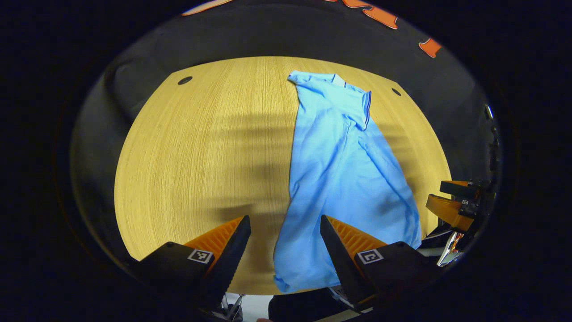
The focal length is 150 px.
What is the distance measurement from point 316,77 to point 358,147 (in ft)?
0.951

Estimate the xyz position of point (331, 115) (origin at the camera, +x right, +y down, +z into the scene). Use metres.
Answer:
(0.102, -0.124, 0.290)

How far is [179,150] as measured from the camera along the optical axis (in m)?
0.240

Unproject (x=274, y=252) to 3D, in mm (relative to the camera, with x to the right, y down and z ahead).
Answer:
(-17, 152, 177)

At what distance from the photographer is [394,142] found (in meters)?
0.291

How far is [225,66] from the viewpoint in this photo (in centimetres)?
38.8

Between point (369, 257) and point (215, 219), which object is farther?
point (215, 219)

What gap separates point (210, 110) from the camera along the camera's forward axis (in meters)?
0.287

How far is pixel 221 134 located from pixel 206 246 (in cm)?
23.9

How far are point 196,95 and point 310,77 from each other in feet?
1.121

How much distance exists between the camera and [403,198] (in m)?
0.211

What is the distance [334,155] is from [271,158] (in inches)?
4.49

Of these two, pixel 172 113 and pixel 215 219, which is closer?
pixel 215 219

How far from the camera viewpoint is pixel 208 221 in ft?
0.643

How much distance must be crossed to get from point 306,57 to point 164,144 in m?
0.626

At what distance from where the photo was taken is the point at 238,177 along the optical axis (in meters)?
0.231

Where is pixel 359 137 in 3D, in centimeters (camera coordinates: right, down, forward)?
(15.7, -6.6, 27.2)

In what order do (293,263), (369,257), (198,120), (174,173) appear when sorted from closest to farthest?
(369,257) < (293,263) < (174,173) < (198,120)

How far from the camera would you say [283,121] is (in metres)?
0.284

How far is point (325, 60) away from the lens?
1.486 ft

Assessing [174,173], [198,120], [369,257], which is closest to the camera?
[369,257]

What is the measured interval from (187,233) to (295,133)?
0.970 ft

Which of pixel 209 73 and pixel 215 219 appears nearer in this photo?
pixel 215 219
